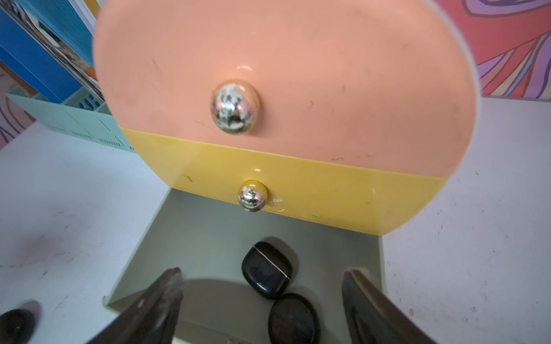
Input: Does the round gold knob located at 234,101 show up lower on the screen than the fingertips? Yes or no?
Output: No.
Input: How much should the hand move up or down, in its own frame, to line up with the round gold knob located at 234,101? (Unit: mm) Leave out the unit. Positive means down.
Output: -76
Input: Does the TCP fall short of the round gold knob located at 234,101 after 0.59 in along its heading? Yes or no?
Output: Yes.
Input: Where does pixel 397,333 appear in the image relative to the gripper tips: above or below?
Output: Below.
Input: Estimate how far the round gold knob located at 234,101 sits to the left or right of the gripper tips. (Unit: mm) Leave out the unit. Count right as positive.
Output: -15
